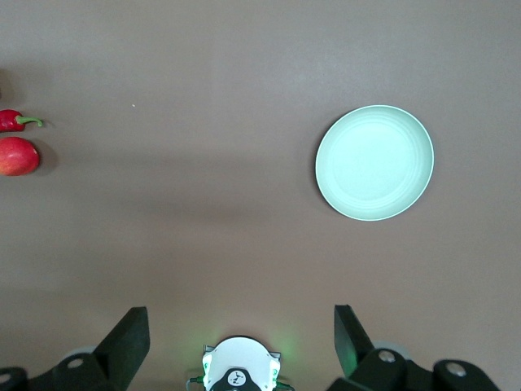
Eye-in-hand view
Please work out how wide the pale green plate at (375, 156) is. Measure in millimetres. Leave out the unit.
224

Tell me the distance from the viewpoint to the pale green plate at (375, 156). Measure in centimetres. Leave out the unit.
61.6

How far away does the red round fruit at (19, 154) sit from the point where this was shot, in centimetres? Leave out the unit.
60.1

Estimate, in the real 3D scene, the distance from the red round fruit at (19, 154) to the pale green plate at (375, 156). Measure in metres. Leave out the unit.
0.691

